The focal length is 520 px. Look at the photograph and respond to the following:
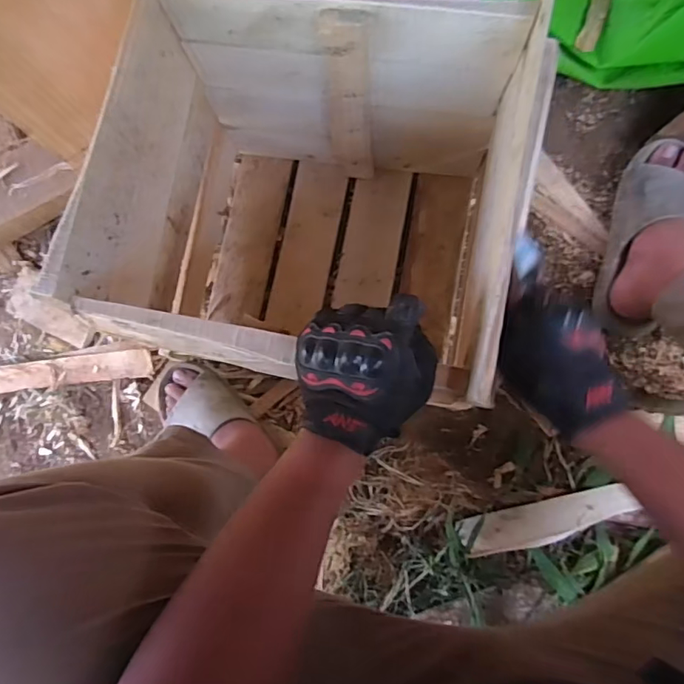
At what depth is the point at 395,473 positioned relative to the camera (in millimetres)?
713

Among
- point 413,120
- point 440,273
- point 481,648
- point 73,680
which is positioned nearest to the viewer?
point 73,680

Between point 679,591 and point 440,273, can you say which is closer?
point 679,591

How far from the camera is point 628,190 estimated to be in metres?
0.811

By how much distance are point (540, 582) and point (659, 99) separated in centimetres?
76.8

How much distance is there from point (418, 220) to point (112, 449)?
2.067 ft

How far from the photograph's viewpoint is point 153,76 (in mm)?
588

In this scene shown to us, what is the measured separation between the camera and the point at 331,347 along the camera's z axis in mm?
427

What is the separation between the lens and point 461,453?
2.630 feet

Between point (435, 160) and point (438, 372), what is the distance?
471 millimetres

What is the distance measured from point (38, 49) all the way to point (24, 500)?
537mm

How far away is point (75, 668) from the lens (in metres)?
0.315

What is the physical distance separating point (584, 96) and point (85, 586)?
0.964 metres

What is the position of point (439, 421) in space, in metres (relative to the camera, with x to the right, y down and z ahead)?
(0.149, 0.123, 0.820)

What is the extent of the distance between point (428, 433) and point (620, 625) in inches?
15.49

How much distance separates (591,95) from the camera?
2.884 ft

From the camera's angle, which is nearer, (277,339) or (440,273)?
(277,339)

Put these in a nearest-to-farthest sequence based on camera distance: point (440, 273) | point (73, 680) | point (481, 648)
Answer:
1. point (73, 680)
2. point (481, 648)
3. point (440, 273)

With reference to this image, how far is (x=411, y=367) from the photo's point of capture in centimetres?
42.6

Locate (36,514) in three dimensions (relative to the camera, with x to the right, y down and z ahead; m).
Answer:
(-0.209, 0.118, 0.347)

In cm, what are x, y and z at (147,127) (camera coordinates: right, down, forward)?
(-22.7, -25.0, 59.3)

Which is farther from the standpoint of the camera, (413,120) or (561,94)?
(561,94)

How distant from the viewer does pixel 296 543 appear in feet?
1.202
